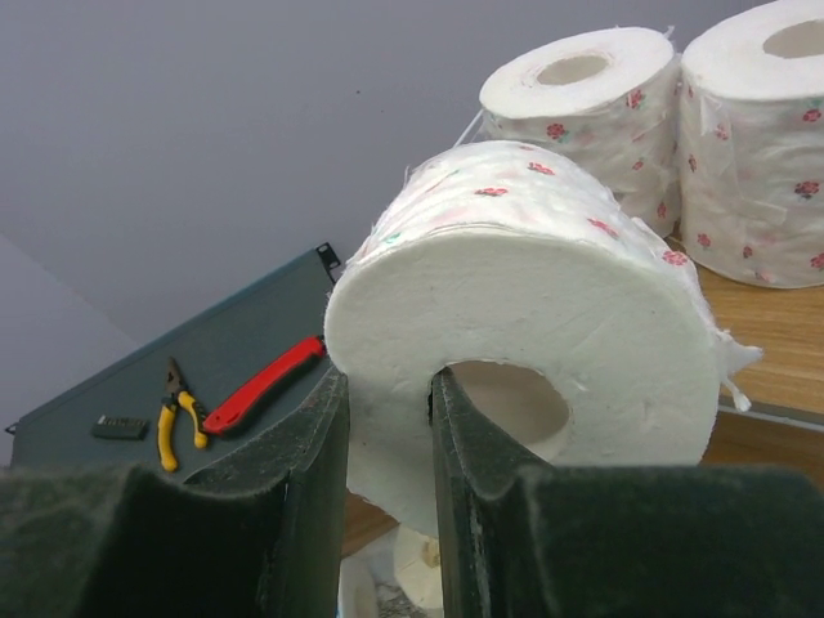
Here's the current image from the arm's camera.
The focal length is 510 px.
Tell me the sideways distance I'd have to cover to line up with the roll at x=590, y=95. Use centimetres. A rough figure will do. right 10cm
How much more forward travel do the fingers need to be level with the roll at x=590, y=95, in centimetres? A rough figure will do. 18cm
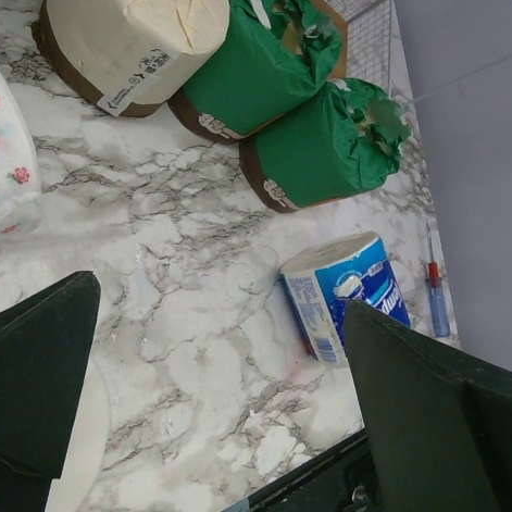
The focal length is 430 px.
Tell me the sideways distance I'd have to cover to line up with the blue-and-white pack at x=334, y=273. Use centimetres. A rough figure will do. right 10cm
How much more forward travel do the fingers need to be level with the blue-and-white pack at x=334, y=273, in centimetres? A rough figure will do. 16cm
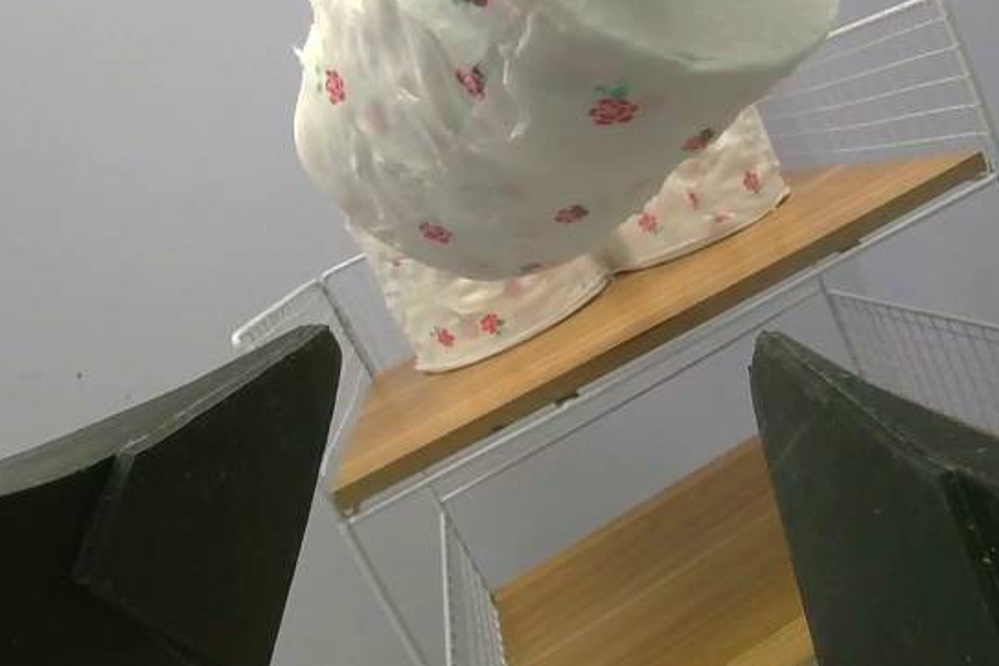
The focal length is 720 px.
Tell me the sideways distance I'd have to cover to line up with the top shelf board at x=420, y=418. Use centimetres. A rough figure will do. left 5cm
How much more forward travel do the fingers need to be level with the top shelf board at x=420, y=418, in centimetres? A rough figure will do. 6cm
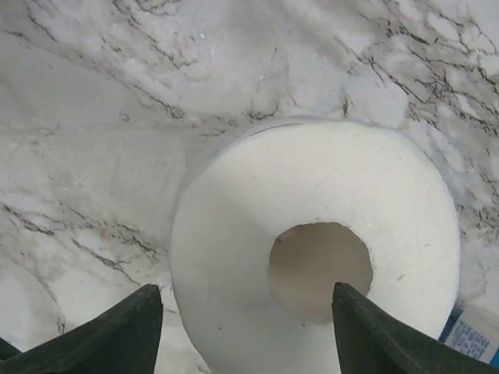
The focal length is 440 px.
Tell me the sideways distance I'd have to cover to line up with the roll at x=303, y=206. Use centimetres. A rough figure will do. right 2cm
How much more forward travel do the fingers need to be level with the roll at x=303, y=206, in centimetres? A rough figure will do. 2cm
